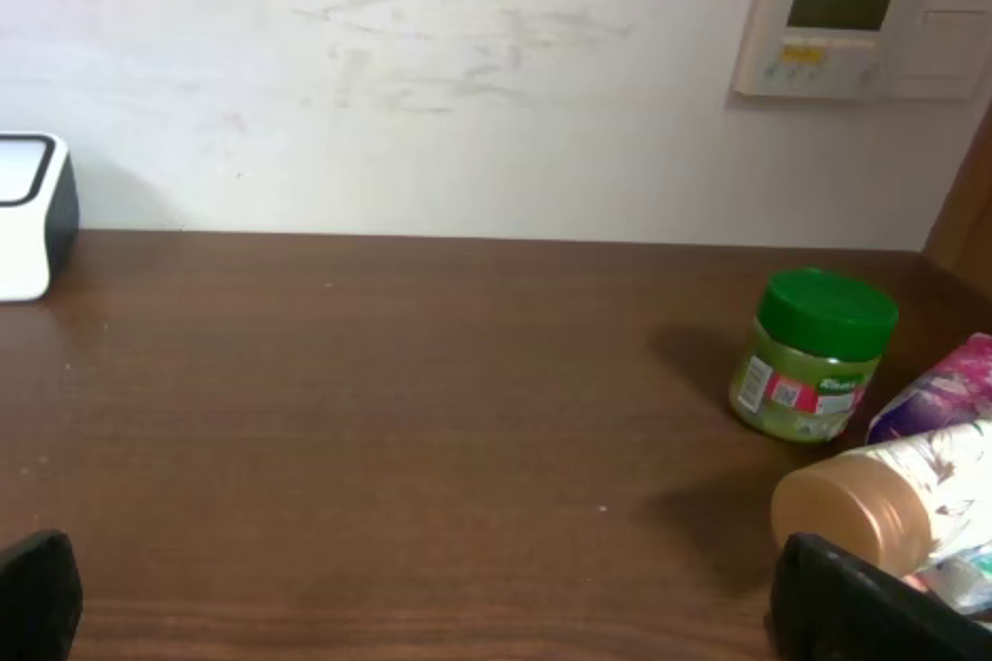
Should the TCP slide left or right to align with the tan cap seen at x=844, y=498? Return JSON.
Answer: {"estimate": "right"}
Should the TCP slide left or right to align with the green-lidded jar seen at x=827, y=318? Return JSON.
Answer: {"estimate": "right"}
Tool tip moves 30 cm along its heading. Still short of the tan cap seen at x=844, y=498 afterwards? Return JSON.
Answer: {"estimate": false}
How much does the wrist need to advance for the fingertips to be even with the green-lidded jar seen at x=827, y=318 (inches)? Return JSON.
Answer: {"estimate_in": 9.8}
